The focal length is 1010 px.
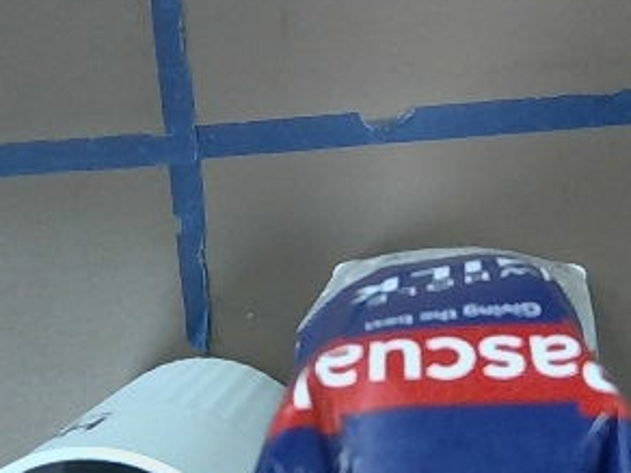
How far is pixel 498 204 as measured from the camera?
0.296 metres

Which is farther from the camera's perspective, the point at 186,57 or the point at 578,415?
the point at 186,57

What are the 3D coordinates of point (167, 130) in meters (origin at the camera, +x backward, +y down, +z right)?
(-0.309, -0.032, -0.044)

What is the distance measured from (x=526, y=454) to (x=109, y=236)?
0.210 meters

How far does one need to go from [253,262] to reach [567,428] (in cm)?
18.9

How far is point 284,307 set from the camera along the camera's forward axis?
310mm

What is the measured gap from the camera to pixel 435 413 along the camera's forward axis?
0.134 metres

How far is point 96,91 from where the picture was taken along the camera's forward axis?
0.310 meters

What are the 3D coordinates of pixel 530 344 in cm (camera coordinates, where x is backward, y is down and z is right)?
(-14.0, 1.5, 3.0)

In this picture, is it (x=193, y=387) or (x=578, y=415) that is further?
(x=193, y=387)

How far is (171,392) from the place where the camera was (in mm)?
274

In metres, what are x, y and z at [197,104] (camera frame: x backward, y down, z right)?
(-0.306, -0.039, -0.035)

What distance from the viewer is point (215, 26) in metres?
0.302

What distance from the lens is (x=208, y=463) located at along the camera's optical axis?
0.228m

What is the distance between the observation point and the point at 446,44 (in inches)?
11.53

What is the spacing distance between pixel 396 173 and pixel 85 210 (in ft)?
0.318

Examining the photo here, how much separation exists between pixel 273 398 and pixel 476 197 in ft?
0.276

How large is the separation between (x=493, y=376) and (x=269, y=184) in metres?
0.178

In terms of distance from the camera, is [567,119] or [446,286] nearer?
[446,286]

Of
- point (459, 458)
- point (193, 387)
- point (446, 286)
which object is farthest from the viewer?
point (193, 387)

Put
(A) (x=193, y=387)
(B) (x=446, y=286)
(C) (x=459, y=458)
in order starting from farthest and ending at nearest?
(A) (x=193, y=387) > (B) (x=446, y=286) > (C) (x=459, y=458)

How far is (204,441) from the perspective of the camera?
23.9cm

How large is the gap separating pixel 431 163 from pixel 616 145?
54 millimetres
